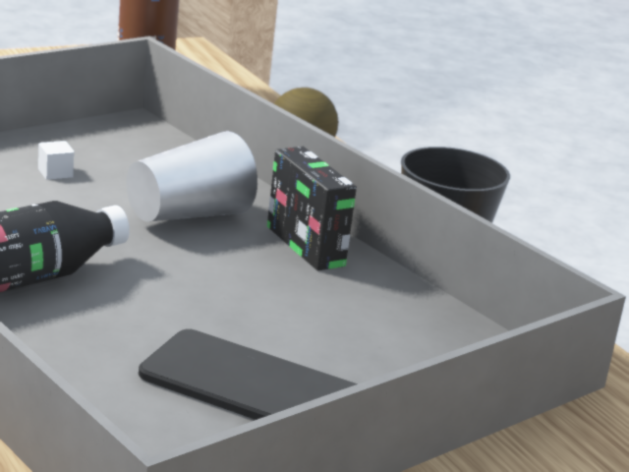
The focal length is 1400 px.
depth of the block @ <56, 160>
121cm
Find the real distance, not the image one, between the cup @ <195, 180> and the block @ <56, 160>.
15cm
What's the distance between the surface at <223, 386> and the surface at <165, 99>?
50cm
Would you say the bottle @ <54, 240> lies more than 80cm from where the camera is? Answer yes or no.
yes
Camera-to-surface at <143, 198> range?
113cm
Estimate how far from the lens the cup @ <195, 180> is.
113cm
From where this photo was taken, how far away is the surface at <203, 172>?
113cm
